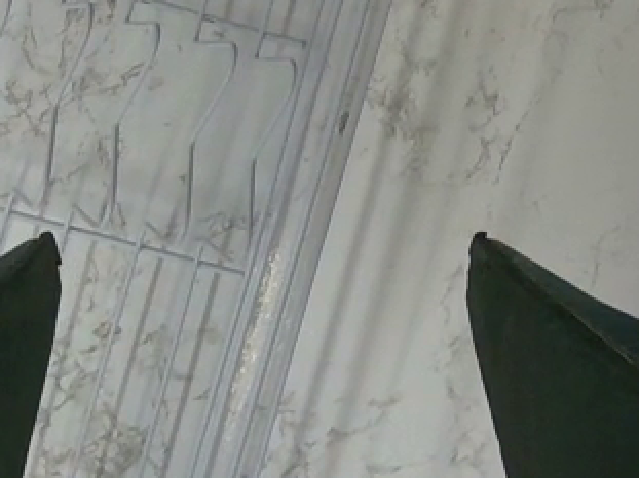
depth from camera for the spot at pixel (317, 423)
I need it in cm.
40.7 centimetres
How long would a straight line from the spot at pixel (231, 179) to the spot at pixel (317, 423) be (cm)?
12.7 centimetres
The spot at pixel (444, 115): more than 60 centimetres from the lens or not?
no
